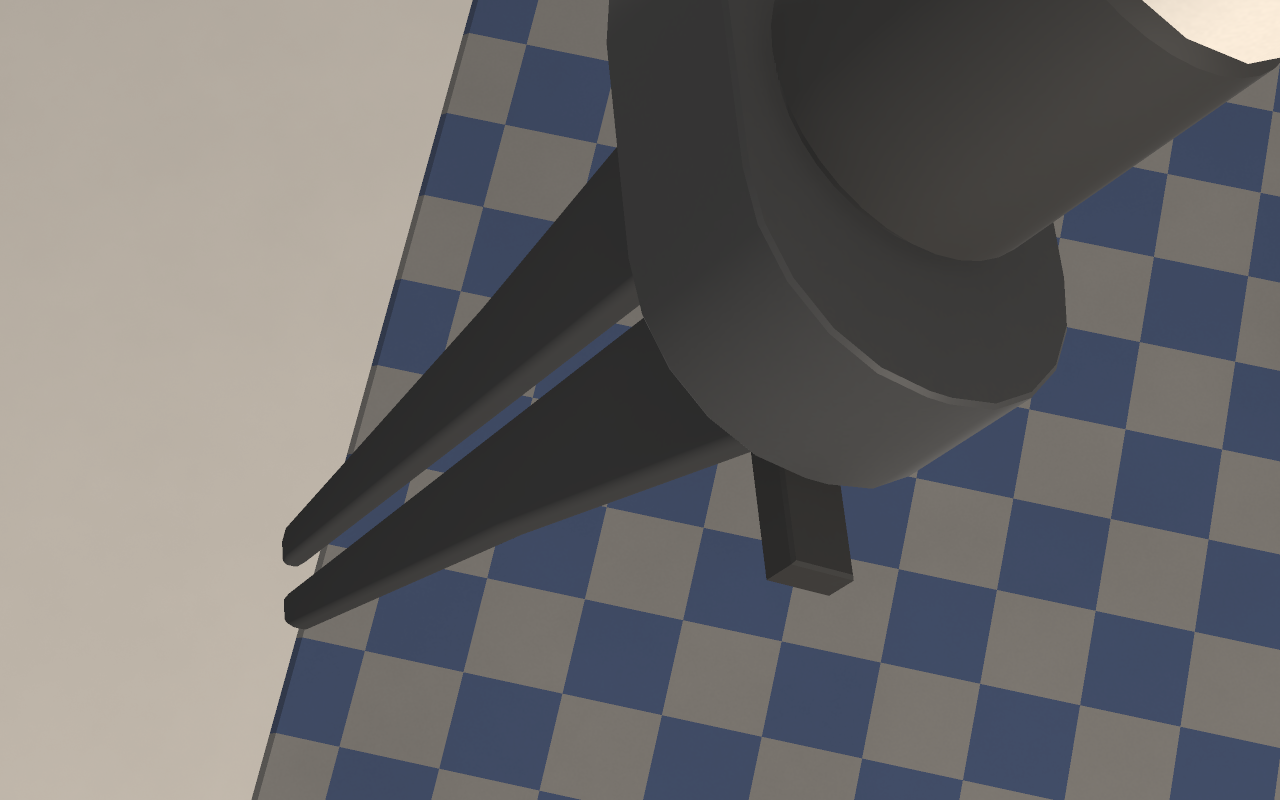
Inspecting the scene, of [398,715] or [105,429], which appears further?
[105,429]

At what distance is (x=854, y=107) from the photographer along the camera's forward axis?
13.76 inches

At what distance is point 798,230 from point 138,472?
48.96 inches

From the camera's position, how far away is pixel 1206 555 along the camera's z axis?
0.795 m

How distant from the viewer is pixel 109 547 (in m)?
1.542

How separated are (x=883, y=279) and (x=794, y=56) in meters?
0.030

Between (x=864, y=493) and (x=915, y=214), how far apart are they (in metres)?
0.449

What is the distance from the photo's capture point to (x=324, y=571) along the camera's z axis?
465mm

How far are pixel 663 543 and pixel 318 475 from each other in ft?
2.584

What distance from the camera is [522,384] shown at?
43.3 centimetres

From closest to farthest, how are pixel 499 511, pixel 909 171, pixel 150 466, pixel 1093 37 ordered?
pixel 1093 37
pixel 909 171
pixel 499 511
pixel 150 466

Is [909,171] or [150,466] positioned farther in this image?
[150,466]

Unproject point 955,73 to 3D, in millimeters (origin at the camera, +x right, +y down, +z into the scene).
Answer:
(37, -39, 339)

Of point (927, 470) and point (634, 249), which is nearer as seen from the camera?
point (634, 249)

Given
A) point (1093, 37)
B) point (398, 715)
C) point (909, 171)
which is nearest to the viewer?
point (1093, 37)

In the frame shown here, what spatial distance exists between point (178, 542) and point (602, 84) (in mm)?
755

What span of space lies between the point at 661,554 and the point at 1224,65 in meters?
0.471

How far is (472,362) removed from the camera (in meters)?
0.442

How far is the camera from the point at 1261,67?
13.31 inches

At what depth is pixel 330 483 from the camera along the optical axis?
0.471 m

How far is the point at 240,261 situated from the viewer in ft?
5.275

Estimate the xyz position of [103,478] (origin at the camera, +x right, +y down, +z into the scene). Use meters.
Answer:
(-0.292, 0.043, 1.557)

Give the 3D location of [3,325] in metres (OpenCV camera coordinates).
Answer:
(-0.354, -0.041, 1.590)
